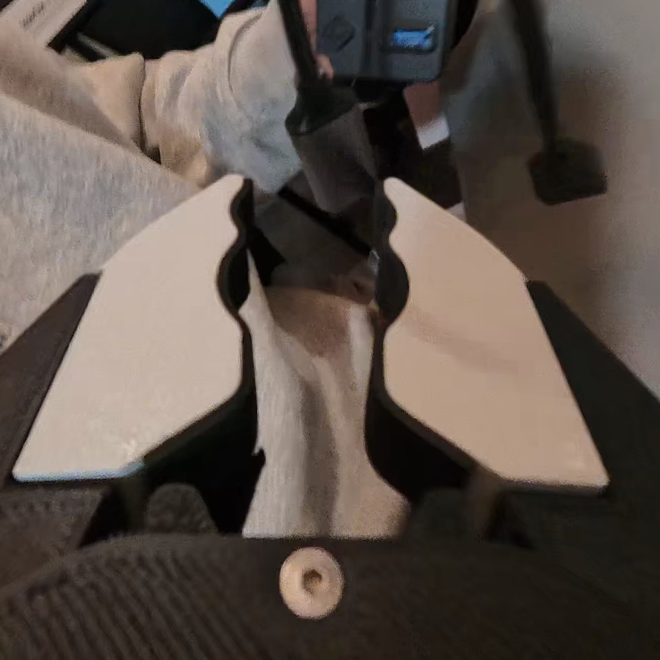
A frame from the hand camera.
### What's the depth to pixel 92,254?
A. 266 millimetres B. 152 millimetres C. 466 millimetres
A.

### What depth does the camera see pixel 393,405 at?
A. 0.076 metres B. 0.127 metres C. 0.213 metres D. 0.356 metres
A.

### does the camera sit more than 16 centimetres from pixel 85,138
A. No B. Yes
B.

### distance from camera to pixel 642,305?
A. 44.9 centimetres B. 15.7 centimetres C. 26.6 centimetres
B.

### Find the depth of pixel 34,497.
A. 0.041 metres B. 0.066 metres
B.

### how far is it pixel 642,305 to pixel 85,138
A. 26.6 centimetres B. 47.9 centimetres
A.

